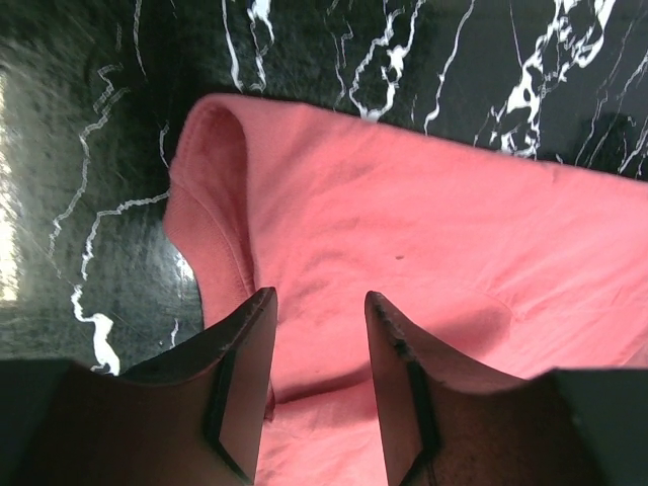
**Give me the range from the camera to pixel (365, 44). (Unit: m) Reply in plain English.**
0.165m from the camera.

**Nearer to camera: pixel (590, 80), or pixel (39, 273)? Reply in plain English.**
Pixel (39, 273) sits closer.

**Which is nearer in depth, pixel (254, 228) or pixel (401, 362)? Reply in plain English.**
Pretty sure it's pixel (401, 362).

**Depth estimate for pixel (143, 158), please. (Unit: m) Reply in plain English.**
0.147m from the camera.

